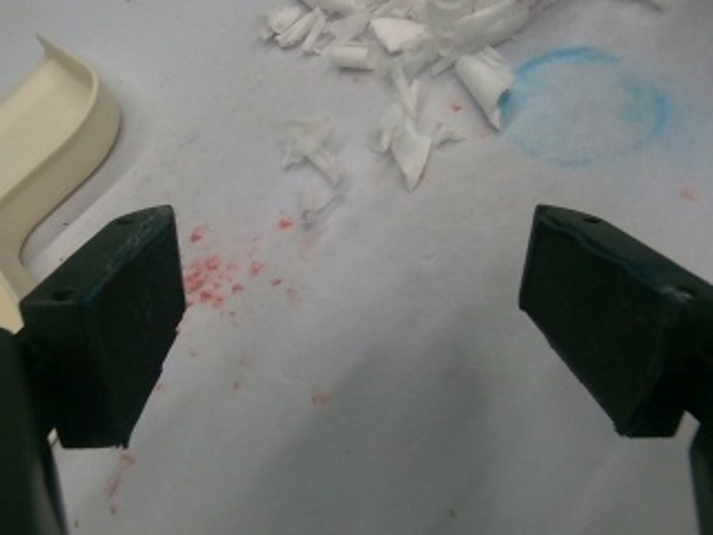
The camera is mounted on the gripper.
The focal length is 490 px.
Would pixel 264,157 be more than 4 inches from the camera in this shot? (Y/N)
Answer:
Y
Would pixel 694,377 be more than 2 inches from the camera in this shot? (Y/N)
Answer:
Y
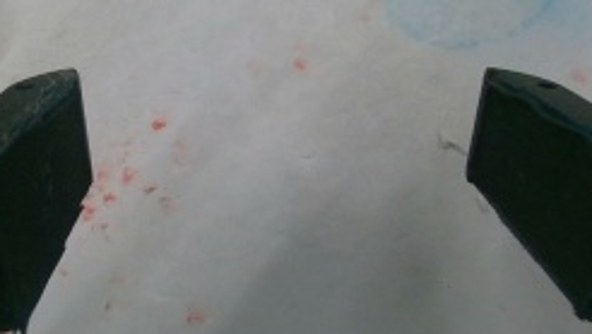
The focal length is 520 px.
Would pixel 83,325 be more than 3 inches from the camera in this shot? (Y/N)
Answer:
Y
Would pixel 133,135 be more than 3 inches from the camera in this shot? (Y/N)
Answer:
Y
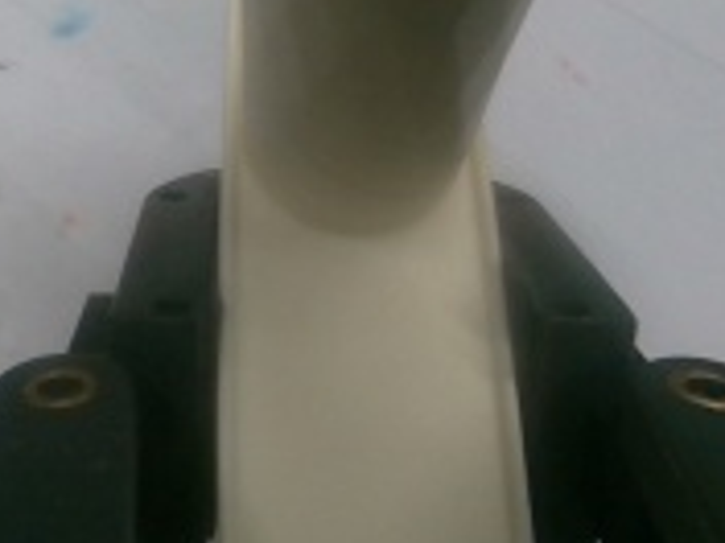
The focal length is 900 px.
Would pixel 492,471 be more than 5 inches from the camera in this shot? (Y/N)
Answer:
N
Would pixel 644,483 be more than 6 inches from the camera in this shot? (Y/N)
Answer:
N
